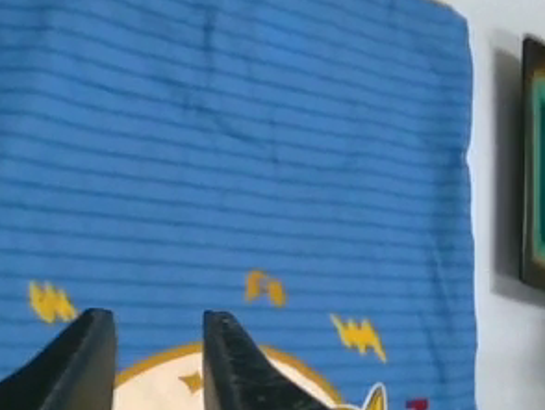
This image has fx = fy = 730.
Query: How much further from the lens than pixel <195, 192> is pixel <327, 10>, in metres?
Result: 0.074
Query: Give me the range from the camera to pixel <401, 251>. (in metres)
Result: 0.513
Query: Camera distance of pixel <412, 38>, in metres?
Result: 0.539
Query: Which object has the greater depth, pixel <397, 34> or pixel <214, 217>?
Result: pixel <397, 34>
